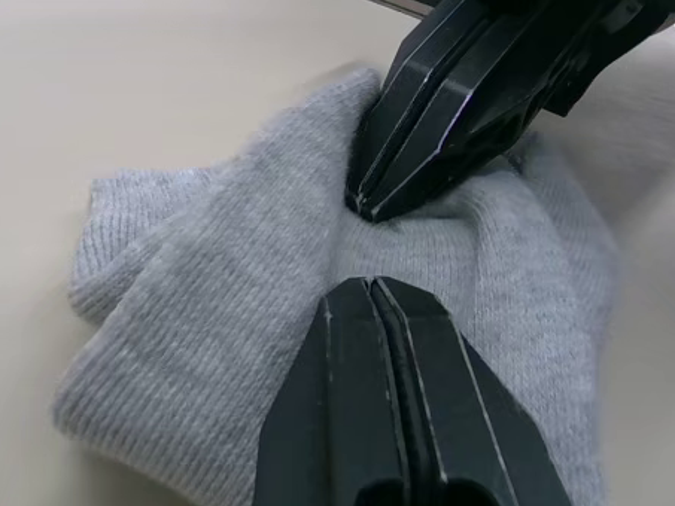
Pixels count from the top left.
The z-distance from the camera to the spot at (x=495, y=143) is 13 centimetres.
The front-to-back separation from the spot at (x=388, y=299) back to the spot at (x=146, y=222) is 2 centimetres.
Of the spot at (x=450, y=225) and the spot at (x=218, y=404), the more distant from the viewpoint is the spot at (x=450, y=225).
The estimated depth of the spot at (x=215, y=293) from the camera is 8 centimetres.
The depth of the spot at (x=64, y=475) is 8 centimetres.
